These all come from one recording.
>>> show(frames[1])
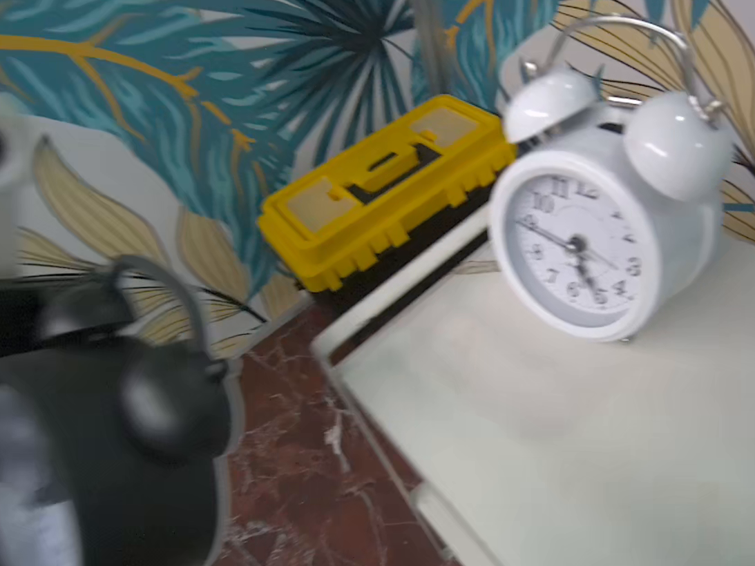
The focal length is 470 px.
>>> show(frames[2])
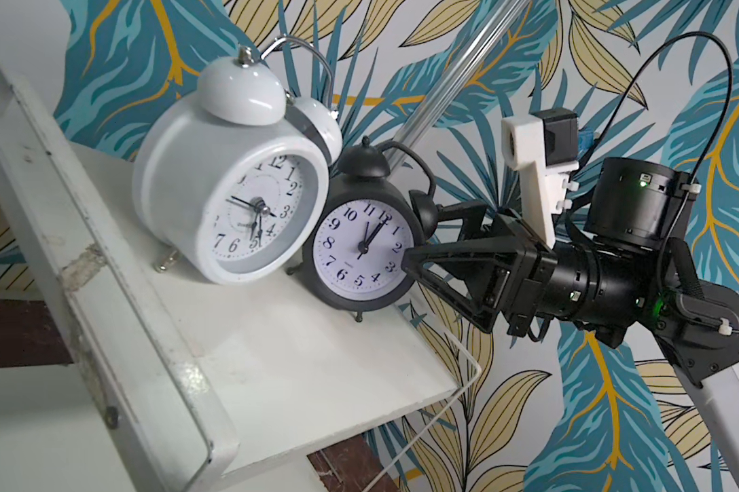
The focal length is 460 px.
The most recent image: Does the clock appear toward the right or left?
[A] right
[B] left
[B]

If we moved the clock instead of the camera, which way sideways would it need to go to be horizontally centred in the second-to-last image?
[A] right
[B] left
[B]

